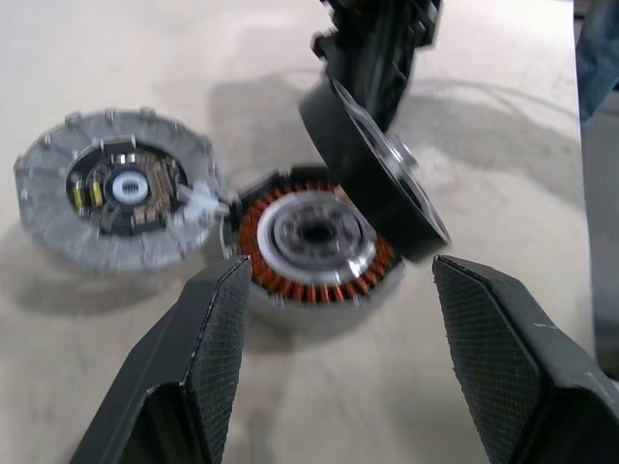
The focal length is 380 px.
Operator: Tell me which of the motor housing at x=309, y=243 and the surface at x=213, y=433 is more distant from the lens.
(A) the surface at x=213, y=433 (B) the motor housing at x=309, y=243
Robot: (B) the motor housing at x=309, y=243
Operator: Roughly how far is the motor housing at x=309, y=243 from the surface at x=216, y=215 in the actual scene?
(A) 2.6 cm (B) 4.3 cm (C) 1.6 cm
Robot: (B) 4.3 cm
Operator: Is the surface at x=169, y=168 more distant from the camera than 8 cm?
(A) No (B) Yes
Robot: (B) Yes
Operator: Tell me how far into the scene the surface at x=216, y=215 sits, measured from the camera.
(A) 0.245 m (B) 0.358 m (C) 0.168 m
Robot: (C) 0.168 m
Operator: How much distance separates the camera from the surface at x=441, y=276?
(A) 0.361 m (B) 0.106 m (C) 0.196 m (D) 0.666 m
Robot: (B) 0.106 m
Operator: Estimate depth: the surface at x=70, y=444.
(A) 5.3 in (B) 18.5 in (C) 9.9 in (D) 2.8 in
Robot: (A) 5.3 in
